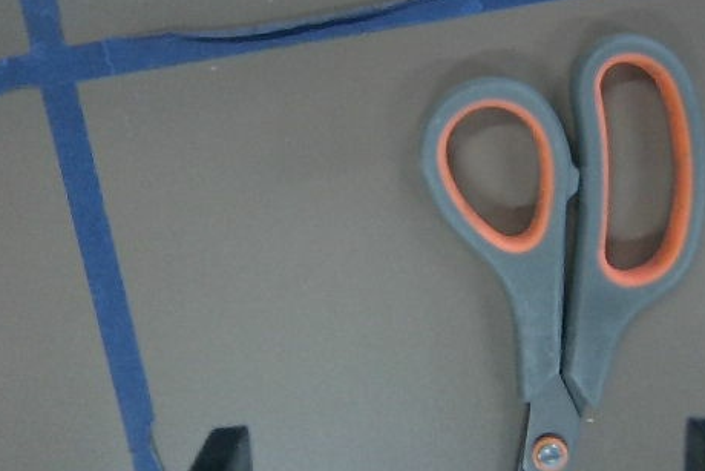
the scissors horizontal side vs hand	right
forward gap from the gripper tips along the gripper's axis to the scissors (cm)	4
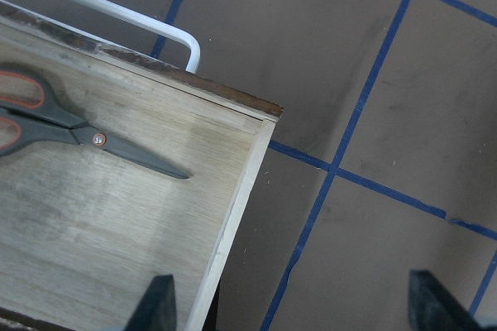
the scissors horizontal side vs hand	left
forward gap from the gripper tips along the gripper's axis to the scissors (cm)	16
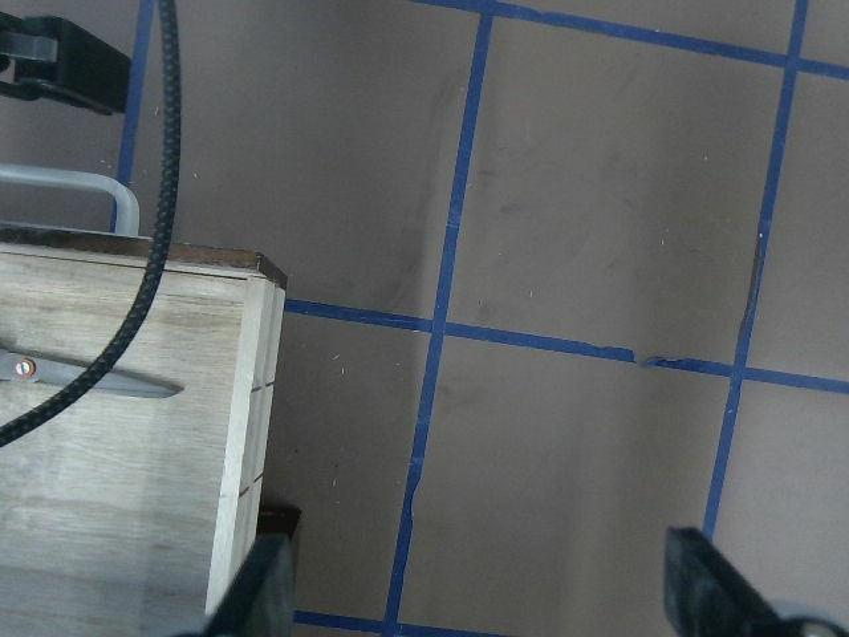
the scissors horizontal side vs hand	left
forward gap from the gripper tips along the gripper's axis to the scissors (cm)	18
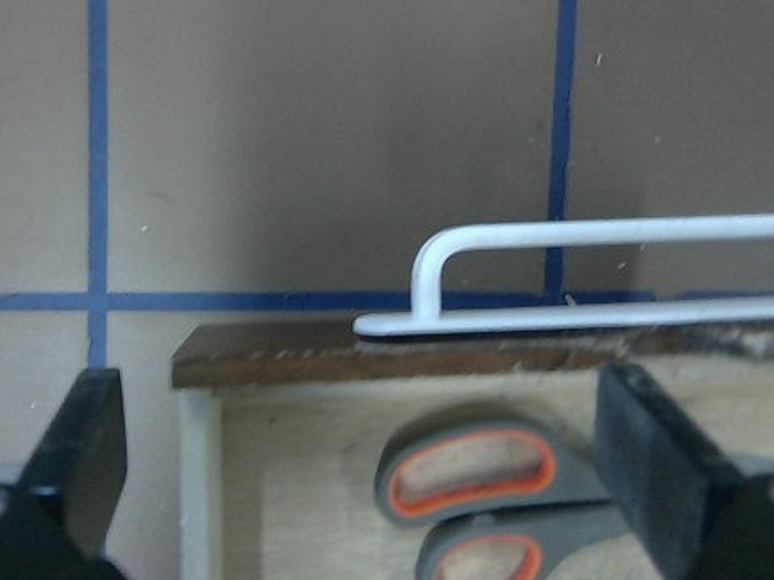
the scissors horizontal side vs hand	right
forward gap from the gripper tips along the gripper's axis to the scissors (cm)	12
